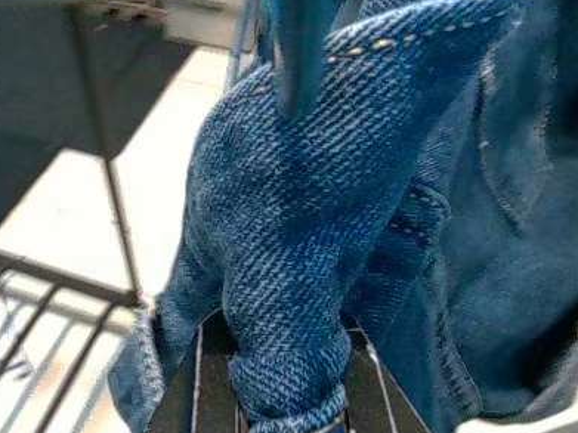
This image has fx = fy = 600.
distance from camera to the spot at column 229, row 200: 7.8cm
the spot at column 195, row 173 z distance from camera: 8.3cm
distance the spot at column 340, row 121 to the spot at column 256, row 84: 1.1cm
